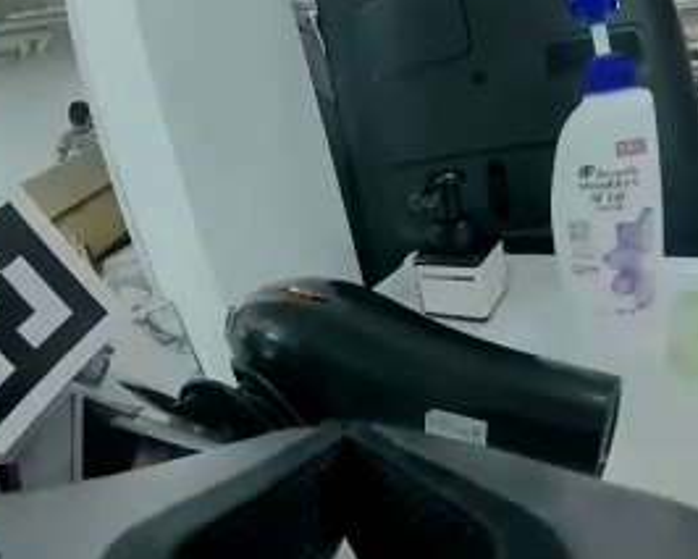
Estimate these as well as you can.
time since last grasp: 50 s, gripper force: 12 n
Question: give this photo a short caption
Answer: gripper reaching toward a black hair dryer

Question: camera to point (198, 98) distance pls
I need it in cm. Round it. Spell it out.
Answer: Forty-two centimetres

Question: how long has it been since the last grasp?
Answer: 50 s

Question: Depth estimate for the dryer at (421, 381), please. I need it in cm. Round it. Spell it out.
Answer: Sixteen centimetres

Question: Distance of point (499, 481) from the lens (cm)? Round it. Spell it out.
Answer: Eight centimetres

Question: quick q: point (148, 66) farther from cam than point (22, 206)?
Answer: Yes

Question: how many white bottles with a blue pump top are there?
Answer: one

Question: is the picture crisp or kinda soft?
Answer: kinda soft and blurry

